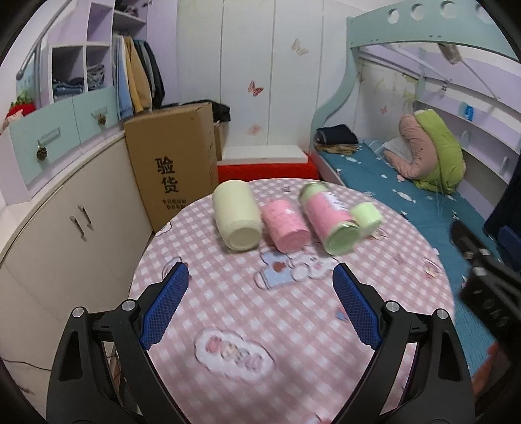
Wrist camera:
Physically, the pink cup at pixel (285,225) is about 9 centimetres in length.
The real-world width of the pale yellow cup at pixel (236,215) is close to 7 centimetres.
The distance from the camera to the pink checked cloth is 23 centimetres.
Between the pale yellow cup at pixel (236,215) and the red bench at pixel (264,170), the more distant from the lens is the red bench.
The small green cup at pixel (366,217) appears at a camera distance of 31 centimetres.
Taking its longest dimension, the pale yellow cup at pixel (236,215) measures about 12 centimetres.
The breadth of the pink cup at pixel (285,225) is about 6 centimetres.
